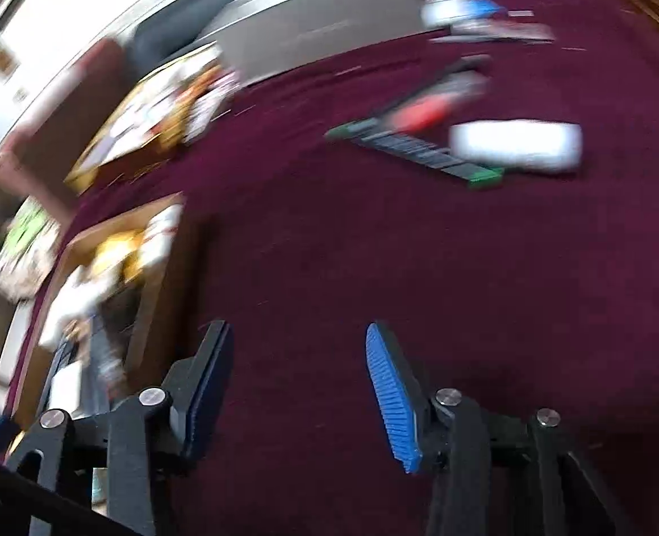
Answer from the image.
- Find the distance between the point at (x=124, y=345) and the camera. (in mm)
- 220 mm
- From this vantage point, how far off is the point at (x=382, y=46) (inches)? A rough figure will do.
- 14 in
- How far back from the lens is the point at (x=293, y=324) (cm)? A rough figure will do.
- 23 cm
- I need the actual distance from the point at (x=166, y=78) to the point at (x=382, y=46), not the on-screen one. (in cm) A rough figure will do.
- 39 cm
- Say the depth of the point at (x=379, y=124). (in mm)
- 283 mm
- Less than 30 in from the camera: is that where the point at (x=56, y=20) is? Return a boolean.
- False
